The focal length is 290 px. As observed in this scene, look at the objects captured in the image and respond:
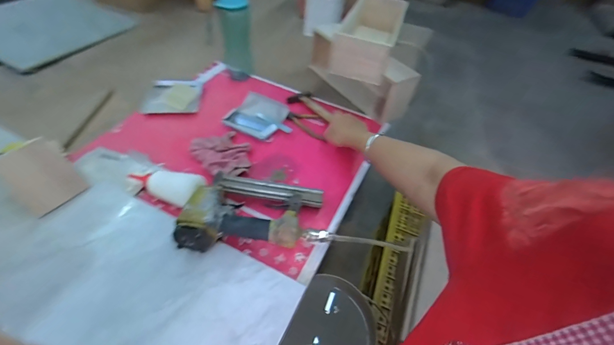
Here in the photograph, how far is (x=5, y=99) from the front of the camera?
0.717m

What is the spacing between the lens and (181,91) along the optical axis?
778mm

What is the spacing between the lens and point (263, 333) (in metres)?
0.416

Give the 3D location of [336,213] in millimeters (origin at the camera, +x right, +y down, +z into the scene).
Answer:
(57, 80, 571)

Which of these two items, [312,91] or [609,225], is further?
[312,91]

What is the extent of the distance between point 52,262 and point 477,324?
1.900 feet

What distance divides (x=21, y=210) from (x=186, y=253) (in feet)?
0.987

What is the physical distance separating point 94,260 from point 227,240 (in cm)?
20.5

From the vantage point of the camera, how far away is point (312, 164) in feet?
2.175

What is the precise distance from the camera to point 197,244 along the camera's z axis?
45.8 centimetres

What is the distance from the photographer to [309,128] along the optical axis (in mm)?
742

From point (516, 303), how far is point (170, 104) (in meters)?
0.791

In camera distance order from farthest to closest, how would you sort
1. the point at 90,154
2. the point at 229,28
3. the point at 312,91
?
the point at 312,91, the point at 229,28, the point at 90,154

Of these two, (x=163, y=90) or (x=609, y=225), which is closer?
(x=609, y=225)

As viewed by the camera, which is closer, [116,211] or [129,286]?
[129,286]

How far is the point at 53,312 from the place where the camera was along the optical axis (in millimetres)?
399

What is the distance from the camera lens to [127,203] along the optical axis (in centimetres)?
53.9

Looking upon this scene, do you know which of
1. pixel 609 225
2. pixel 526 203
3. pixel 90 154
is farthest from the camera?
pixel 90 154

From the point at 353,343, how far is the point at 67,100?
1.236 metres

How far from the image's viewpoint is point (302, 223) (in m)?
0.552

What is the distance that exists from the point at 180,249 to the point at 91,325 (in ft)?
0.465

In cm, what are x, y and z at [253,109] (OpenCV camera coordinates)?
(-13.8, -16.3, 75.8)

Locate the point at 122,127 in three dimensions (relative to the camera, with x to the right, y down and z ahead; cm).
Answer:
(-43.5, -10.7, 69.3)
